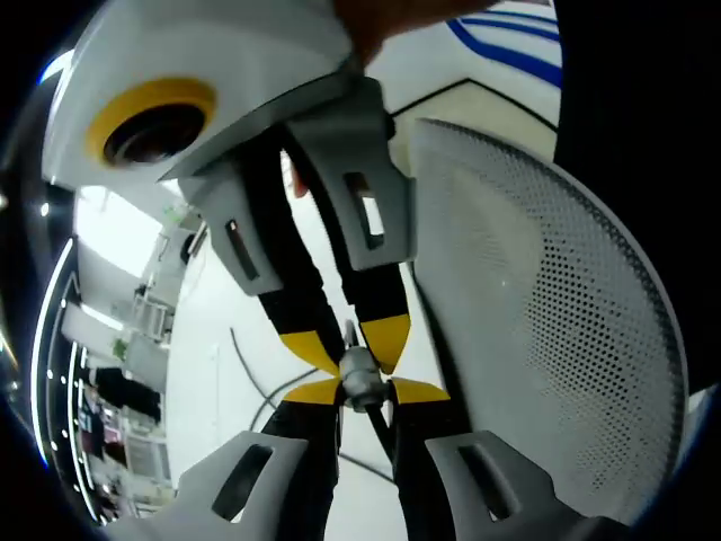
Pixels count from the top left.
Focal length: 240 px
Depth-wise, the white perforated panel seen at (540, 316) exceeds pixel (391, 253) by 5 cm.
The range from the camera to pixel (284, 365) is 41 cm.
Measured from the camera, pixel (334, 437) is 6 cm away.
